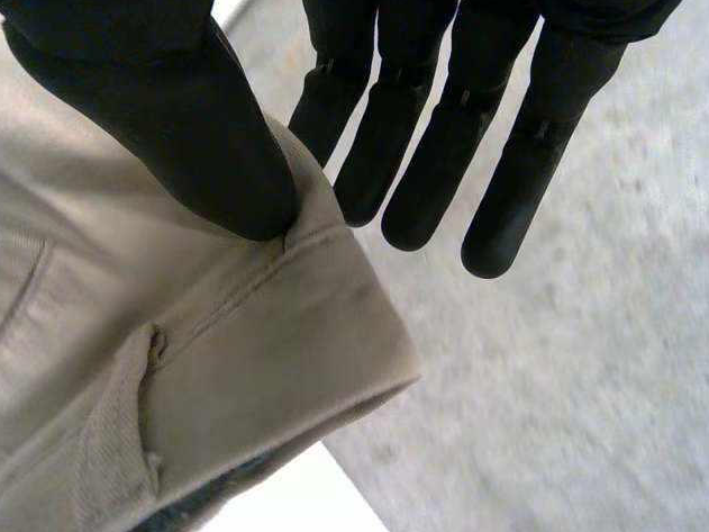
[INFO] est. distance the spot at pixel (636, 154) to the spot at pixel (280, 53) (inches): 24
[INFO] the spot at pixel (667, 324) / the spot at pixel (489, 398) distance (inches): 9
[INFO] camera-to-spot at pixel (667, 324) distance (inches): 21
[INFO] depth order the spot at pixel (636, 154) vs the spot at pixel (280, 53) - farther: spot at pixel (280, 53)
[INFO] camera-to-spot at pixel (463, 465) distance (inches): 24
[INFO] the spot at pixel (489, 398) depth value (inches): 24
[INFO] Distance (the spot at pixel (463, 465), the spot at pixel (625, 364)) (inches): 10
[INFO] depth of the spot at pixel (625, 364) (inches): 22
